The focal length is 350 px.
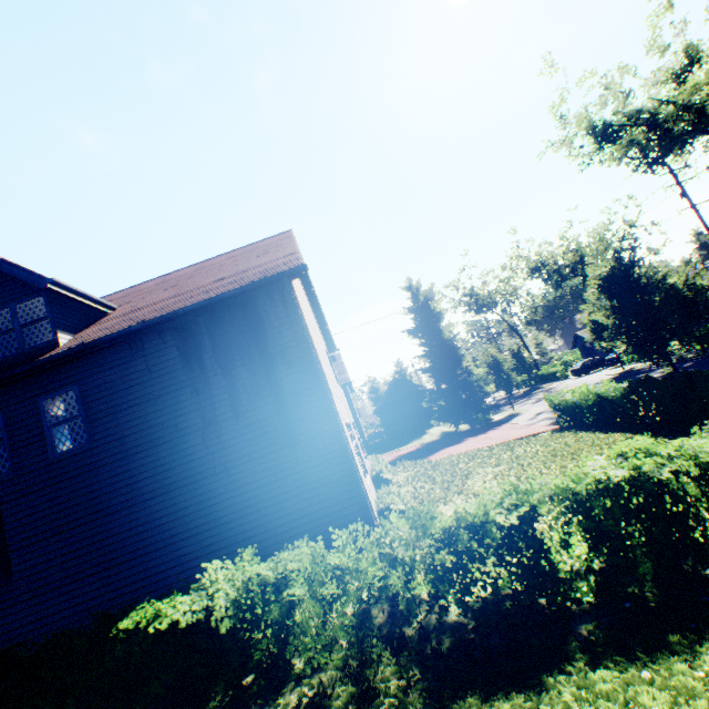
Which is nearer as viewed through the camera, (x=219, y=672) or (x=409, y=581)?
(x=219, y=672)

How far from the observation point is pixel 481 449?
1830cm

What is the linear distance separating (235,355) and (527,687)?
818 centimetres

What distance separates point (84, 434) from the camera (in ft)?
30.7

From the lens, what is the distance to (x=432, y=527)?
15.4 ft

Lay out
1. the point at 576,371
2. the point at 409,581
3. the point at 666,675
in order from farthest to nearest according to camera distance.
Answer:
the point at 576,371
the point at 409,581
the point at 666,675

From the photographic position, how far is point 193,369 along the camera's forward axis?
9.20 m

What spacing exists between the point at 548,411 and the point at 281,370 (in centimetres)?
2329

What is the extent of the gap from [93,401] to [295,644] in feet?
26.0

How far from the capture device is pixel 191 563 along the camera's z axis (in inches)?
328

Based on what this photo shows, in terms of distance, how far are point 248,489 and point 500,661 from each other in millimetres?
6298

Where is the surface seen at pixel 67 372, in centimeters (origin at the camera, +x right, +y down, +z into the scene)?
(-754, 48, 930)

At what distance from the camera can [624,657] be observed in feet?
11.5

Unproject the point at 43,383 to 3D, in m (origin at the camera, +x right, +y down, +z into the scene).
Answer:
(-8.12, 0.77, 9.26)

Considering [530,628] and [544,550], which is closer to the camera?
[530,628]

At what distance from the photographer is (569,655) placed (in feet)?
12.1

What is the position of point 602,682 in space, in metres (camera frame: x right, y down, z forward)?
(2.24, 2.97, 3.21)

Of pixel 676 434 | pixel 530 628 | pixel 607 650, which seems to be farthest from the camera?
pixel 676 434

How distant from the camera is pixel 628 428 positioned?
14.0 metres

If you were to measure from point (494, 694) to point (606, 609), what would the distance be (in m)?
1.87

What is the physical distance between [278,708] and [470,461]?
13086 millimetres

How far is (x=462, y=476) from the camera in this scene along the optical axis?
39.1 feet

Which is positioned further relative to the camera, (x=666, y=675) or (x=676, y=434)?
(x=676, y=434)
